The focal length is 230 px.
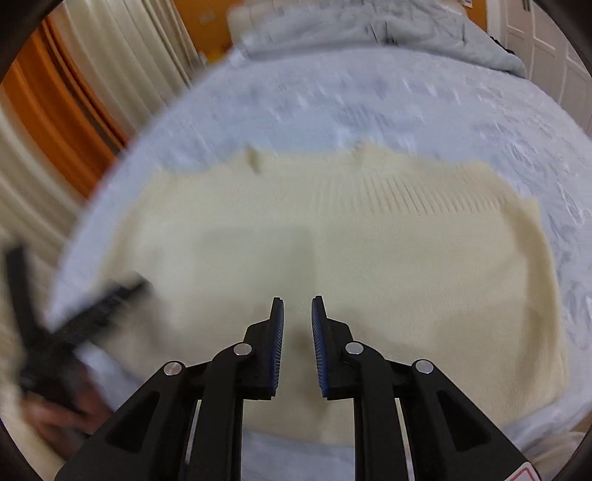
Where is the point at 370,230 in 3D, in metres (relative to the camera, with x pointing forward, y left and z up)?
(0.194, -0.065, 0.017)

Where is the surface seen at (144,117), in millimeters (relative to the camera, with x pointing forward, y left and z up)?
(1089, 1019, 881)

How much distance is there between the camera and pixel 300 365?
153 millimetres

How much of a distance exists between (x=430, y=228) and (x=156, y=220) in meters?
0.317

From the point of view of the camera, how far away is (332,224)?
0.204 m

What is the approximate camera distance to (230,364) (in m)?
0.070

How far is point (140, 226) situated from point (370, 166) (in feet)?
0.996

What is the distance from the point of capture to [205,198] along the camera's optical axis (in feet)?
0.854

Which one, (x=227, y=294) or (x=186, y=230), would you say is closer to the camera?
(x=227, y=294)

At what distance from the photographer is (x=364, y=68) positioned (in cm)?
45.4

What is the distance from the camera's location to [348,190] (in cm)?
22.0

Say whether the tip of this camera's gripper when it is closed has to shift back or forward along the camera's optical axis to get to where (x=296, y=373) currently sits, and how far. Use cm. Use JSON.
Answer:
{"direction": "forward", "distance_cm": 2.2}

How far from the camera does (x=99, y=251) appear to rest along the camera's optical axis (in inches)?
11.62

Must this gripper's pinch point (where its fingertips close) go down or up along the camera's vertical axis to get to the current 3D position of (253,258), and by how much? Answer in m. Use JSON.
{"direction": "up", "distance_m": 0.029}

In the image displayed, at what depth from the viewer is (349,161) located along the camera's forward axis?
24.3cm

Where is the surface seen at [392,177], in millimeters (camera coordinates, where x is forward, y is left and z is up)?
(221, -102, 77)

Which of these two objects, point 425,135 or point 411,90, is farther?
point 411,90

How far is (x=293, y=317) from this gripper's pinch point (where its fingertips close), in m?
0.043

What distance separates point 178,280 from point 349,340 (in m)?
0.186

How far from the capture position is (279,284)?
0.185 meters

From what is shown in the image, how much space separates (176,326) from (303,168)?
21.2 centimetres

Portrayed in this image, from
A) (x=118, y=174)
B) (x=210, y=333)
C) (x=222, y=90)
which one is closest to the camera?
(x=210, y=333)

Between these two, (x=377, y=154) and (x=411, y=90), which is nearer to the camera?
(x=377, y=154)

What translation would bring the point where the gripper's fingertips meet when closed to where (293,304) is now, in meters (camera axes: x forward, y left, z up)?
(0.045, 0.004, -0.006)

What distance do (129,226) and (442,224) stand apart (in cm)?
38.5

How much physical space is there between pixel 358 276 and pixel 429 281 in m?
0.060

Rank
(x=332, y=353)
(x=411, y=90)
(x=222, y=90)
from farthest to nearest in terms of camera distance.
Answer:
(x=222, y=90)
(x=411, y=90)
(x=332, y=353)
